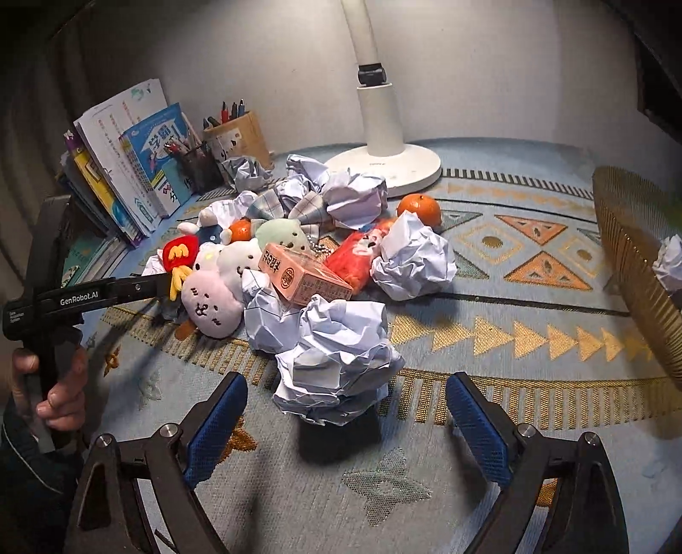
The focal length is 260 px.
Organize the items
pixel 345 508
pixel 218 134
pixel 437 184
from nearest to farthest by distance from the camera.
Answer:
pixel 345 508 < pixel 437 184 < pixel 218 134

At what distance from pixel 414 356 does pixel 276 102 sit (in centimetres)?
44.8

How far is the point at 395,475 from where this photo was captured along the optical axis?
0.110m

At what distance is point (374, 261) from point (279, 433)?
0.405ft

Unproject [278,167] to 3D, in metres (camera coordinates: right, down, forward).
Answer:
(-0.116, -0.239, 0.414)

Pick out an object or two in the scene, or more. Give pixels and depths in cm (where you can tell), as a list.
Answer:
- gold wire basket (631, 273)
- crumpled paper (670, 260)
- pink box (305, 277): 13.9 cm
- white lamp (384, 124): 27.5 cm

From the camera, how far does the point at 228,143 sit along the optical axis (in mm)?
334

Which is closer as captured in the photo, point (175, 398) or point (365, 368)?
point (365, 368)

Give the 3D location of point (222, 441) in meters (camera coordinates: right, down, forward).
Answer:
(-0.045, 0.052, 0.081)

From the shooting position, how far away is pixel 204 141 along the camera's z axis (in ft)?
1.217

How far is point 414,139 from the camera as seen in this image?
0.344 metres

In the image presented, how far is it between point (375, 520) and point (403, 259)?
148mm

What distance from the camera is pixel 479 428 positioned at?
0.251ft

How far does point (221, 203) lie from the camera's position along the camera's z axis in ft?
0.848

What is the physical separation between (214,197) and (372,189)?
344 millimetres

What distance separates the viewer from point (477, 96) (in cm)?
25.2

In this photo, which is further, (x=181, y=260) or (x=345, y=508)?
(x=181, y=260)

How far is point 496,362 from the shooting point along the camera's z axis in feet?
0.442
